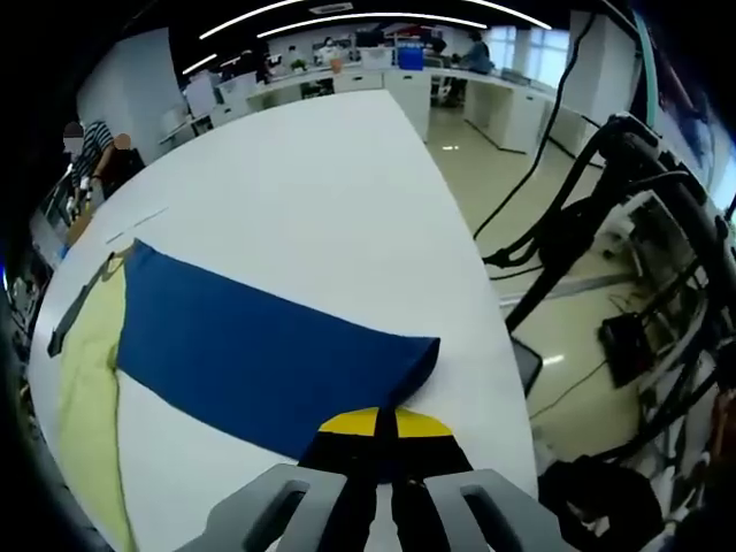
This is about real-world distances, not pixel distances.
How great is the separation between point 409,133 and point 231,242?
1.045ft

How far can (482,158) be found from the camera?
1.771 metres

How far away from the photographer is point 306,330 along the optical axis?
0.460ft

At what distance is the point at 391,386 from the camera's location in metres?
0.118

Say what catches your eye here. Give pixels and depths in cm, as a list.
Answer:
- blue sleeve (253, 351): 13.1 cm

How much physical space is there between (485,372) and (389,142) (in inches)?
13.30

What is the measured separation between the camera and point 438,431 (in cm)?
8.2

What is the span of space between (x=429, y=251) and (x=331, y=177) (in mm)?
157

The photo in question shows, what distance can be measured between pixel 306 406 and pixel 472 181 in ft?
6.014

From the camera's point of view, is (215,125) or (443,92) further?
(443,92)

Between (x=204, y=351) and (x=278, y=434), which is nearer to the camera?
(x=278, y=434)

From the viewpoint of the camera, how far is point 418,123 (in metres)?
1.734

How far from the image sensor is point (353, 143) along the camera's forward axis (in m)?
0.321

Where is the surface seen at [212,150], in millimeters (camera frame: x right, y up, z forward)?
(-411, 354, 414)

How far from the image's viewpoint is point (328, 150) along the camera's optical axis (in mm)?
311

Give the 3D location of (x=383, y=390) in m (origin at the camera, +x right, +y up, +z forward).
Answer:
(0.002, -0.049, 0.117)

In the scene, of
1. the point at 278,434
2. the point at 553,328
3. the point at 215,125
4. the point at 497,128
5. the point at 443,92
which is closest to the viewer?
the point at 278,434

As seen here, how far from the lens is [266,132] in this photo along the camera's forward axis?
40.9cm
